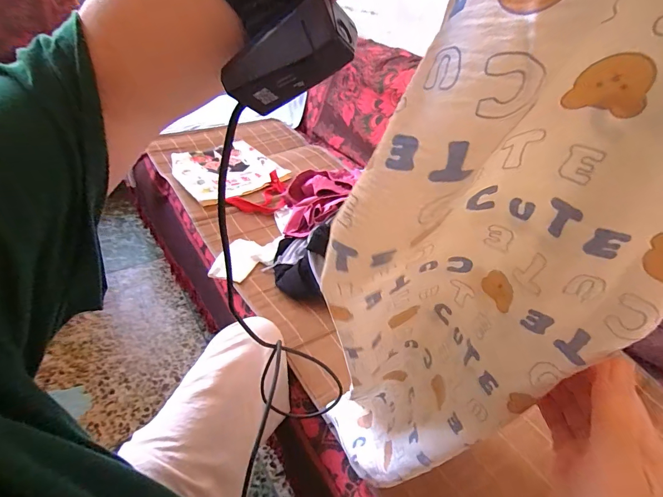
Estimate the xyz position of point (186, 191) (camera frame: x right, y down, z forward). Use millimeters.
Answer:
(-422, -166, 1060)

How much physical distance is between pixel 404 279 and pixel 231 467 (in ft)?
1.51

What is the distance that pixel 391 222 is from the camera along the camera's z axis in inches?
7.68

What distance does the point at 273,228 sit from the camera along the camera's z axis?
100.9 centimetres

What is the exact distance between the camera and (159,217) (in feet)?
4.12

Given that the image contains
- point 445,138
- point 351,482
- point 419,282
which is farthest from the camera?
point 351,482

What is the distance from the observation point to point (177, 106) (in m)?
0.23

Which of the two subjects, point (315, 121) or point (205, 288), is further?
point (315, 121)

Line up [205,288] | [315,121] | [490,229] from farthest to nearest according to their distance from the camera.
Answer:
[315,121], [205,288], [490,229]

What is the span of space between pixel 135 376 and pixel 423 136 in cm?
118.4

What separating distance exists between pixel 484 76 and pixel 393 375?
0.38 metres

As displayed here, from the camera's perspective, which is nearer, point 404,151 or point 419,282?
point 404,151

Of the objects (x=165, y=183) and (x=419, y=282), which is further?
(x=165, y=183)

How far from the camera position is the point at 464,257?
0.28m

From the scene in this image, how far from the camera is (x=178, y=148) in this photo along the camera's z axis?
1.27m

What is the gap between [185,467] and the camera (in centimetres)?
51.0

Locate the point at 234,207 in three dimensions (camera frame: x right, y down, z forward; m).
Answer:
(-0.279, -0.120, 1.051)

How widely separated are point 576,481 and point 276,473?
34.95 inches

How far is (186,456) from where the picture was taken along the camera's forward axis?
20.24 inches

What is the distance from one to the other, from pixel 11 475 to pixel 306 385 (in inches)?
19.54

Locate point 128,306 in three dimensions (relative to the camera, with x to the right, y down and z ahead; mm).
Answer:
(-701, 201, 1259)

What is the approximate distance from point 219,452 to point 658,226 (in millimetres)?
589

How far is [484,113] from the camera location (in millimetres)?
149
